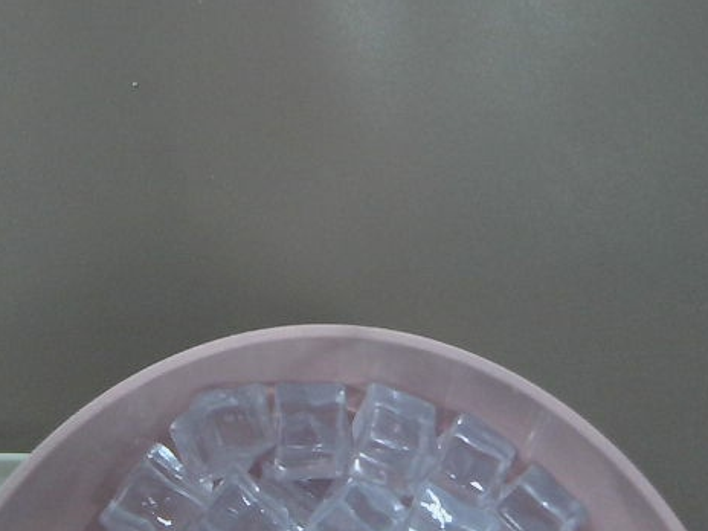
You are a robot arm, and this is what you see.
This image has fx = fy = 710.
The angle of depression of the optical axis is 74 deg.
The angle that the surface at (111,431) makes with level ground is 71 deg.
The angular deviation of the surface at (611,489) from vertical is 11 deg.
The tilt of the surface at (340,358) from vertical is 17 deg.
